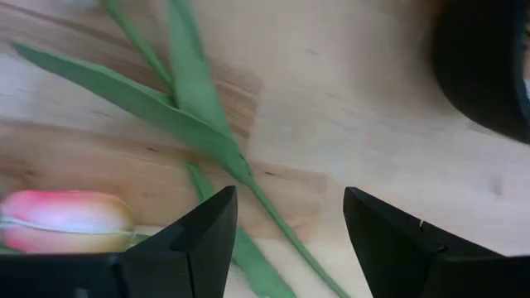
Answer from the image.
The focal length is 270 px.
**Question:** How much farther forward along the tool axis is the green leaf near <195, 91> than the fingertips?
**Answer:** About 4.0 cm, forward only.

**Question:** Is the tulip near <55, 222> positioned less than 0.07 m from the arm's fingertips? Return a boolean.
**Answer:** false

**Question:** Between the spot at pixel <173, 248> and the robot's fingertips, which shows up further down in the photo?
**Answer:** The spot at pixel <173, 248> is further down in the photo.

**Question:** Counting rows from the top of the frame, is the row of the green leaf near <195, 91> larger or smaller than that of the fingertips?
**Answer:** The row number is smaller for the green leaf near <195, 91>.

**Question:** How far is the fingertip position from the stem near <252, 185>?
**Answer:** Around 5.3 cm, I'd say.

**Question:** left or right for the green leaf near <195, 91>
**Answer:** The green leaf near <195, 91>? left.

